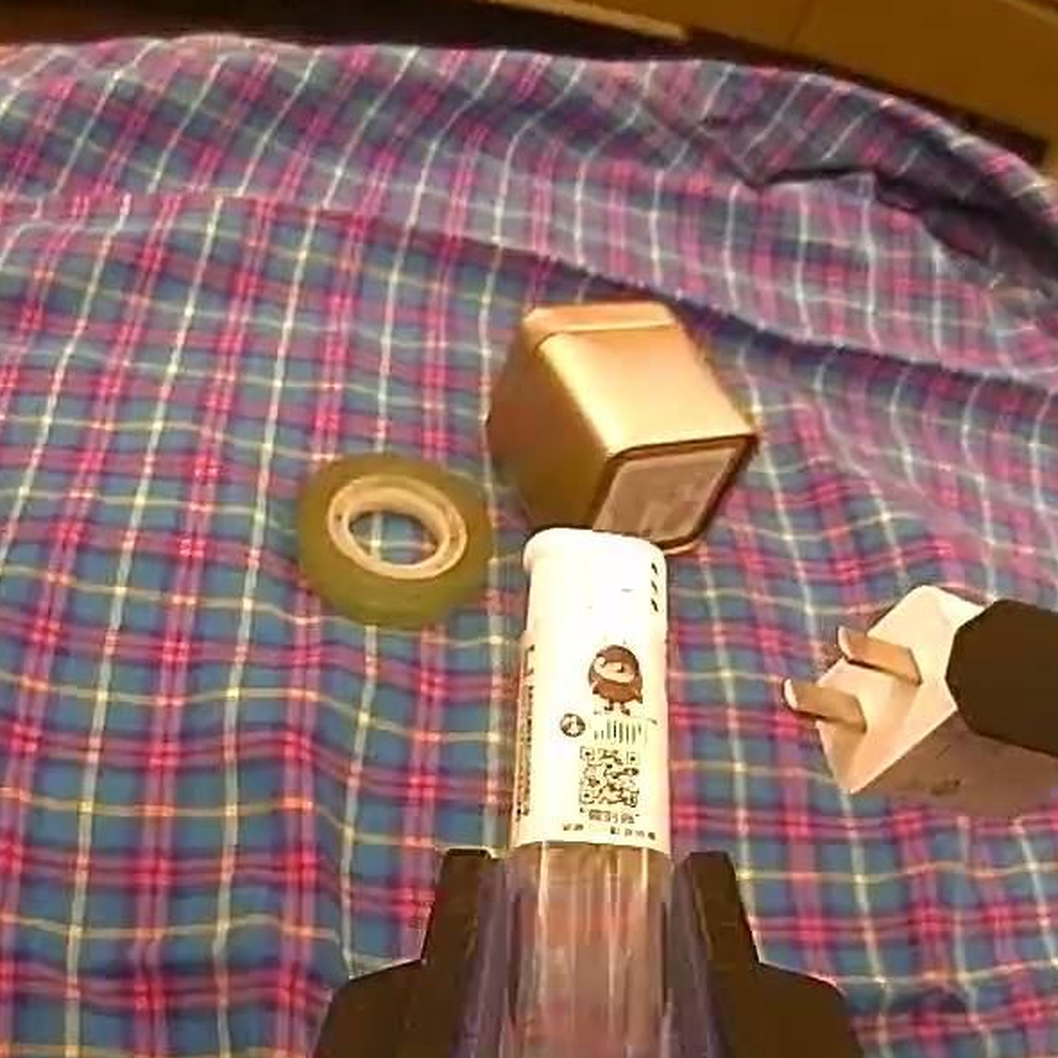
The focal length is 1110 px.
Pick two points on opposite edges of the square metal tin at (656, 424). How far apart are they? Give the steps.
Physical size ≈ 7.1 cm
Edges: (491, 395), (756, 443)
Size in pixels = √((756 - 491)² + (443 - 395)²) = 269 px
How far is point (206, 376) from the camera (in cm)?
29.0
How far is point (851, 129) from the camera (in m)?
0.421
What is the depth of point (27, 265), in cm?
28.2
